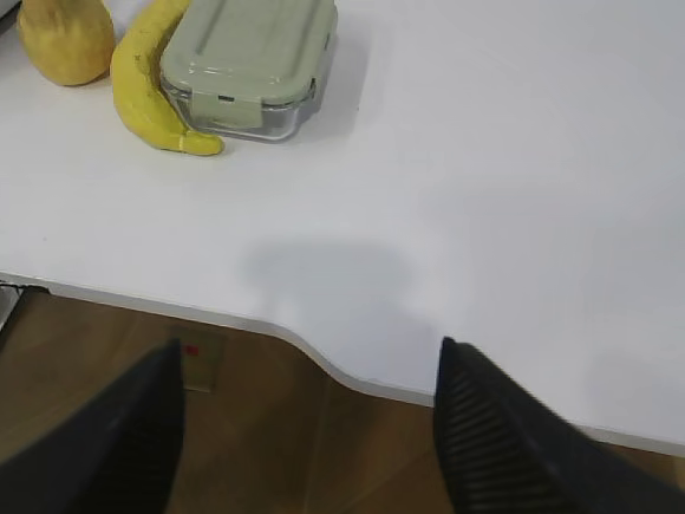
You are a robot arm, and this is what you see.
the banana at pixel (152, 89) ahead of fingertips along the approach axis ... 31.1cm
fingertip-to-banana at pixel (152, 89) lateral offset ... 10.0cm to the left
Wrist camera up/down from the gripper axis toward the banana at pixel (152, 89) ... up
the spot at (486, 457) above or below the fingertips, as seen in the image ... below
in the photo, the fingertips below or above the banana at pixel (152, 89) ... below
